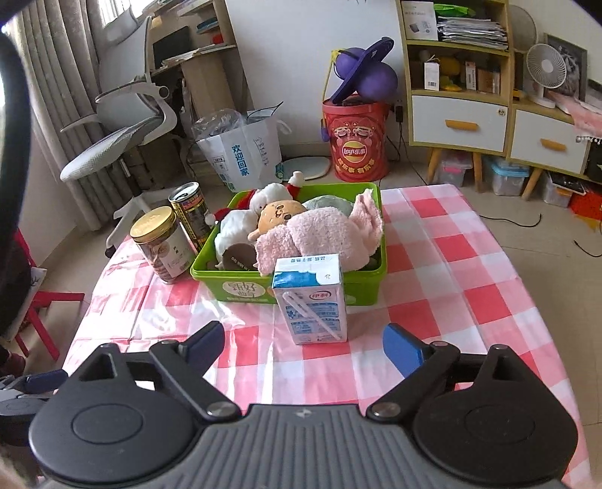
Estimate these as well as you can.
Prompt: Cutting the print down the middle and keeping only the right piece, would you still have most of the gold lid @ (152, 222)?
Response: No

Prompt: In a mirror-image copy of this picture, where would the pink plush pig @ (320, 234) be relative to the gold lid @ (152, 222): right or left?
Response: Left

